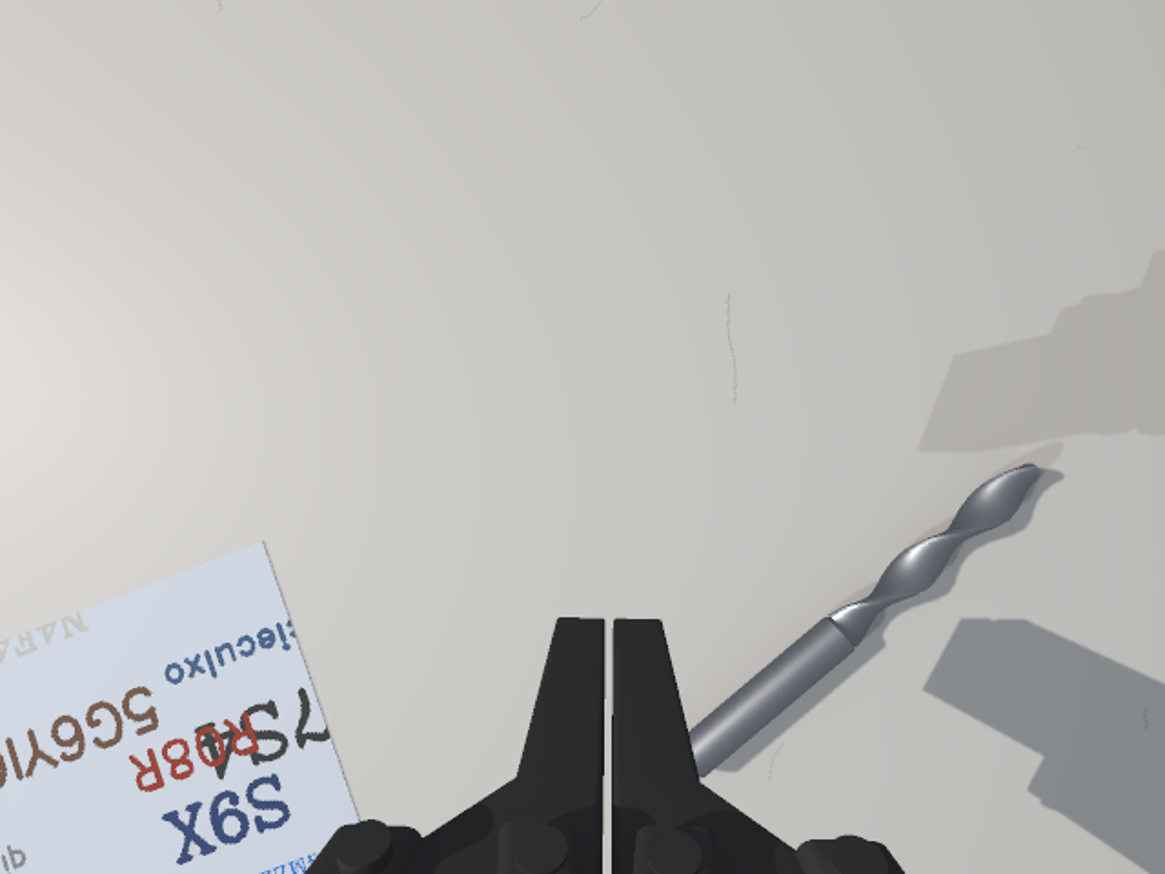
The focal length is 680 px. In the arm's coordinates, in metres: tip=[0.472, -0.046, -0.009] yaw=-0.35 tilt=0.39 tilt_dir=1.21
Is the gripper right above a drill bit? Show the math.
Drill bit: pixel (850, 623)
Where the gripper would land: (608, 592)
Error right in the picture ≈ 0.056 m
Error up in the picture ≈ -0.005 m
Picture right, in the arm's axes = (cos(yaw), sin(yaw)) = (cos(-0.35), sin(-0.35)) = (0.939, -0.343)
Picture up, in the arm's axes = (-sin(yaw), cos(yaw)) = (0.343, 0.939)
Move = error right · picture right + error up · picture up = 0.056 · (0.939, -0.343) + (-0.005) · (0.343, 0.939) = (0.051, -0.024) m
Target = tip + move = (0.472, -0.046) + (0.051, -0.024) = (0.523, -0.070) m
Length of the move = √(0.051² + (-0.024)²) = 0.056 m
Lined up (within 0.02 m)? 0.056 ≥ 0.02, so no
